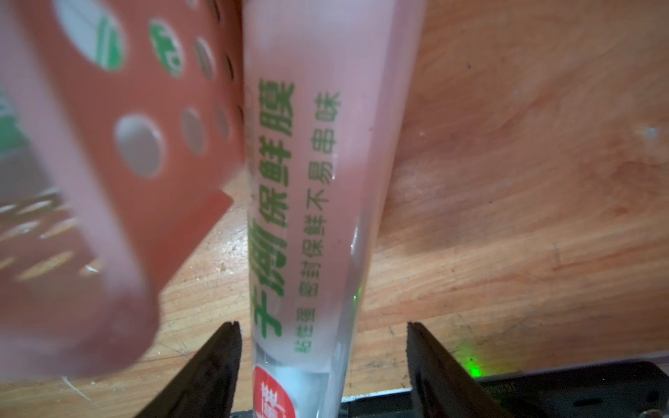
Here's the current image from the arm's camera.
Estimate how far from the lens the spot at pixel (432,82) is. Use cm.
Answer:
It's roughly 9.3 centimetres from the lens.
What's the depth to the spot at pixel (561,114)? Use cm.
Answer:
Looks like 9.4 centimetres.
Is the spot at pixel (138,384) nearer to the point the photo was taken from than the spot at pixel (534,343)?
Answer:
No.
Tell me which of the spot at pixel (181,314) and the spot at pixel (457,279) sits nearer to the lens.
Answer:
I'd say the spot at pixel (457,279).
